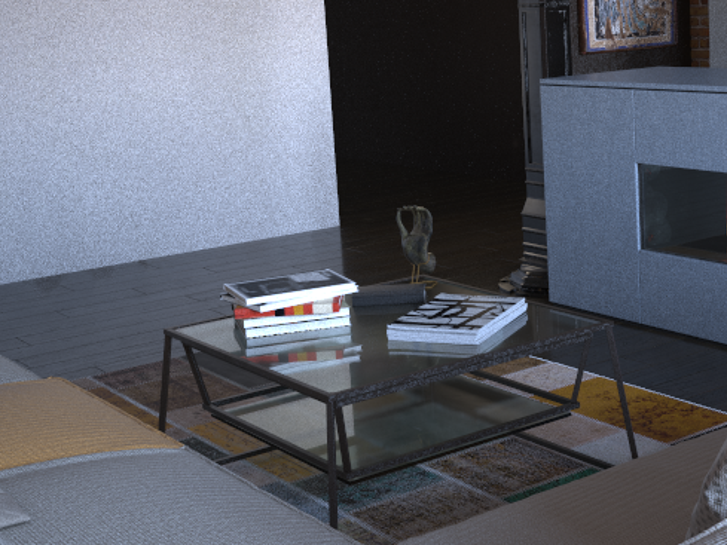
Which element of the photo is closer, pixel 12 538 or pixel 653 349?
pixel 12 538

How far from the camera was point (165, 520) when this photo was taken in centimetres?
204

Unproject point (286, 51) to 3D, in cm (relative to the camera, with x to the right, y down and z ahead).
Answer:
(-38, -109, 652)

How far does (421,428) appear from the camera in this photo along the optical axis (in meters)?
3.02

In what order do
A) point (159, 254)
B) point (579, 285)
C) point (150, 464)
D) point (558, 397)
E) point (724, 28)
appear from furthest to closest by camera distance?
point (724, 28), point (159, 254), point (579, 285), point (558, 397), point (150, 464)

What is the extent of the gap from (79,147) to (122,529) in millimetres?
4252

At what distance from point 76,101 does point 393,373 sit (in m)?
3.67

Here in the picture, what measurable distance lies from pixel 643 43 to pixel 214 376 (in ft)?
14.5

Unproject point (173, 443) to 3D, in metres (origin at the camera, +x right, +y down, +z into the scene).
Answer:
(-0.35, 0.32, 2.56)

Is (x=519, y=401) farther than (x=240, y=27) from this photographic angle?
No

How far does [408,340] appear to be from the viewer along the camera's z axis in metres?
2.97

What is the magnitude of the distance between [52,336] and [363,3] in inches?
186

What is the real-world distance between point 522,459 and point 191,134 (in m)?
3.44

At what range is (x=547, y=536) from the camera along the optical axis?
192 cm

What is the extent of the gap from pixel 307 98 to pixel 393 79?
2.37m

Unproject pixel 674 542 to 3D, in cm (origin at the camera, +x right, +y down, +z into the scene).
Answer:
(43, 38, 183)

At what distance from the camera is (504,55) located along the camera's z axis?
7.84m

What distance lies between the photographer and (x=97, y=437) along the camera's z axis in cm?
254

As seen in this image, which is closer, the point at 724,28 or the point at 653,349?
the point at 653,349

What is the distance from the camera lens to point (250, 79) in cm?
644

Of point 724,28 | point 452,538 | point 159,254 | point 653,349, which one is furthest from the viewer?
point 724,28

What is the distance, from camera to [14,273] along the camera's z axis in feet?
19.6

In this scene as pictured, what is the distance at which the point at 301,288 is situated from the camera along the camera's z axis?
3.12 m
